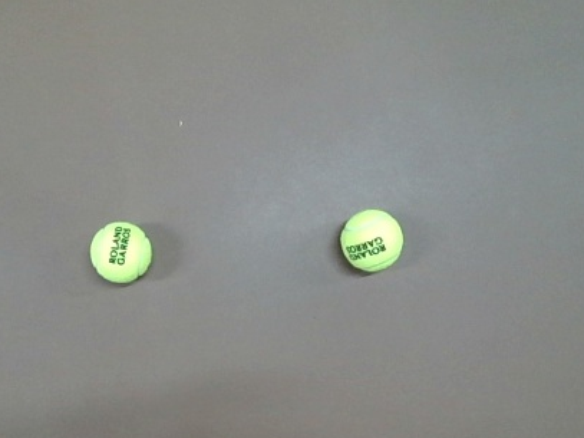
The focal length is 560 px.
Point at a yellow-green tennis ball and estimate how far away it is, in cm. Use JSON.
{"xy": [122, 249], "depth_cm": 60.7}
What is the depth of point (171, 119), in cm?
66.0
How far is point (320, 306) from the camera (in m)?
0.663
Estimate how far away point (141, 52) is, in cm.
65.7
